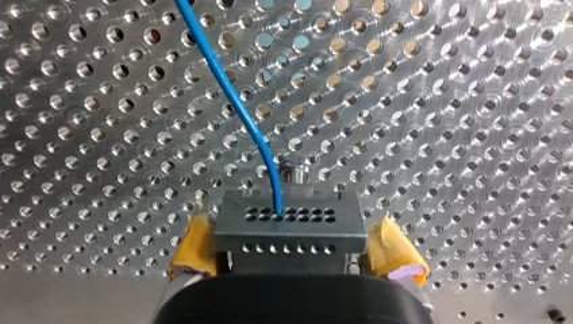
Query: What's the depth to pixel (7, 281)?
Result: 0.311 m.
Query: How much distance lies between pixel (341, 84) and pixel (4, 235), point to point?
Result: 0.259 m.
Query: Pixel (453, 155) further away than pixel (308, 212)?
Result: Yep.
Query: does pixel (206, 165) exceed 0.5 m in distance from the camera
Result: Nope.
